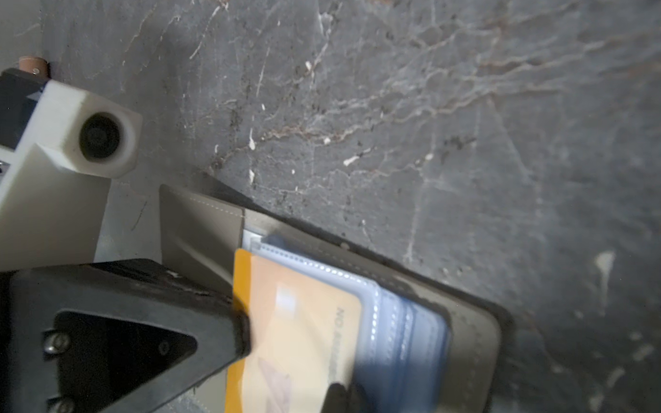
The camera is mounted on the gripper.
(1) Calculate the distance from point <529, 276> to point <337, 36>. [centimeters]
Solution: Approx. 8.4 cm
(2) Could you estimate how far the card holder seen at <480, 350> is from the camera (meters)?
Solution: Approx. 0.076 m
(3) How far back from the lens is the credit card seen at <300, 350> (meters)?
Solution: Approx. 0.111 m
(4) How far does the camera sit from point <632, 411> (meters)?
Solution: Approx. 0.057 m
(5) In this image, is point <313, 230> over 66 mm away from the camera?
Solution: Yes
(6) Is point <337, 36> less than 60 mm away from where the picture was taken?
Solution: No
